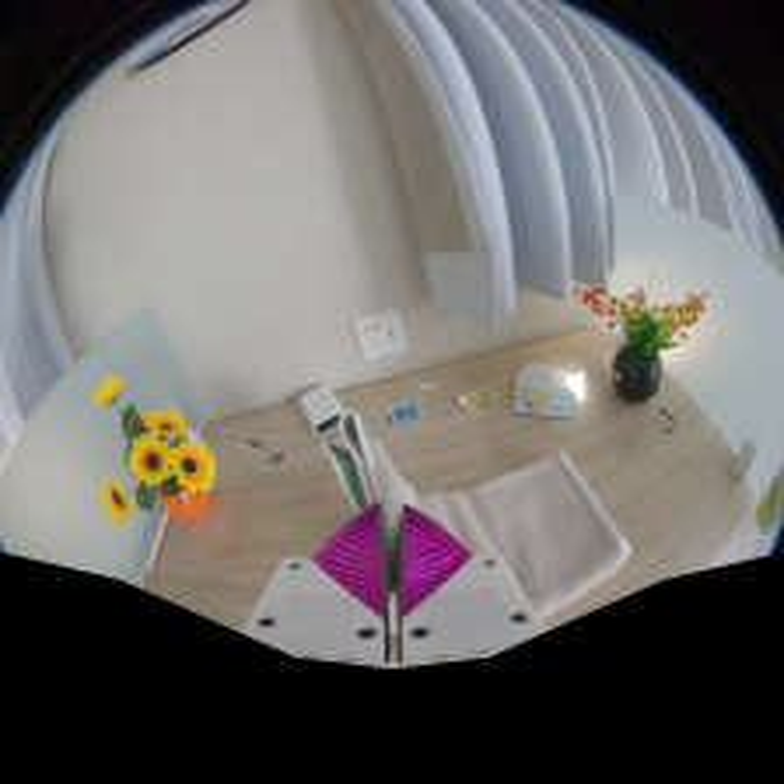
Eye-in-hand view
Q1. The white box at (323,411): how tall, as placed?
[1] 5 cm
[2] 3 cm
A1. 2

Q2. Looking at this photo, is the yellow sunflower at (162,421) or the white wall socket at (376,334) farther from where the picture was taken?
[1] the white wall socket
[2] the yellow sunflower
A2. 1

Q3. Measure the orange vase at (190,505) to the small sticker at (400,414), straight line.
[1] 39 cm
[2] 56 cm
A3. 1

